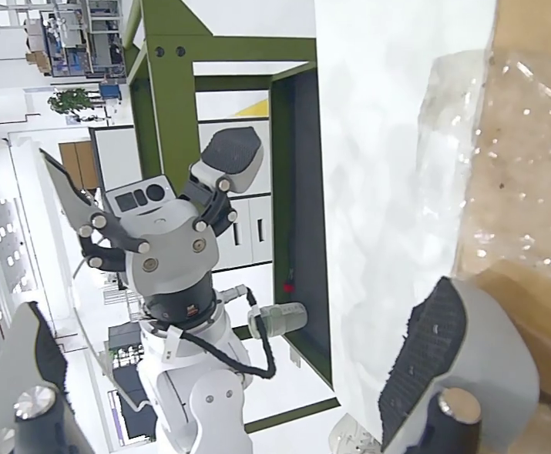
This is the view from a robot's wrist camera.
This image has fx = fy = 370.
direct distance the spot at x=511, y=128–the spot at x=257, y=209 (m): 1.583
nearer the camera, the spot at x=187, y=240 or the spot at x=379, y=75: spot at x=187, y=240
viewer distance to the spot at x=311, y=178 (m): 0.849
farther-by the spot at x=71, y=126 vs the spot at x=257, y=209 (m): 4.010
